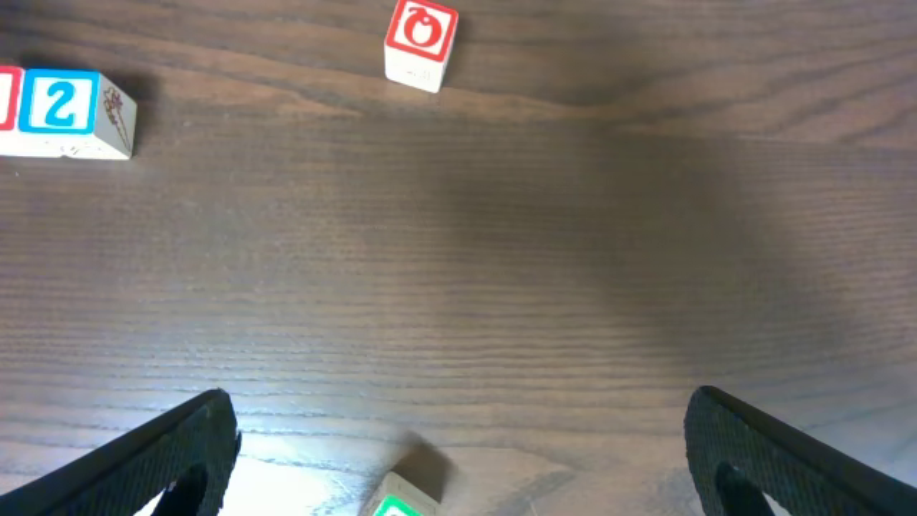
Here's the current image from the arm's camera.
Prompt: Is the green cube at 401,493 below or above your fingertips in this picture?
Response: The green cube at 401,493 appears below the fingertips in the picture.

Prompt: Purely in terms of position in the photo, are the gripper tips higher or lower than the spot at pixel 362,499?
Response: In the photo, the gripper tips appear higher than the spot at pixel 362,499.

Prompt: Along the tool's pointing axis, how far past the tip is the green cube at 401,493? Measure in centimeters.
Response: I'd say 7 centimeters.

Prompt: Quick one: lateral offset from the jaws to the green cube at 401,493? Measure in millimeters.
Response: Approximately 23 millimeters to the left.

